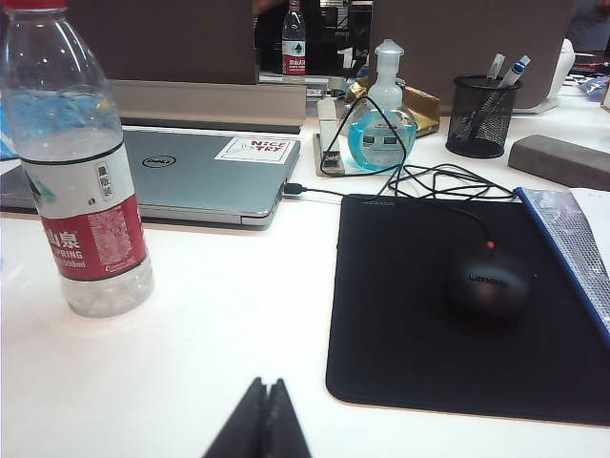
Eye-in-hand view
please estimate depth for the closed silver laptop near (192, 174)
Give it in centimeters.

50.9 centimeters.

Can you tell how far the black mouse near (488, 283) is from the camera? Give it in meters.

0.316 meters.

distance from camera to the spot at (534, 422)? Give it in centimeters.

25.4 centimeters.

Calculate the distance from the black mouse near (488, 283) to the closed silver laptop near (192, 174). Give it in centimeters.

34.6 centimeters.

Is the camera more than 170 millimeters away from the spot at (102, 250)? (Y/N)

Y.

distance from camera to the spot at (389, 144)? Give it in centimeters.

54.9 centimeters.

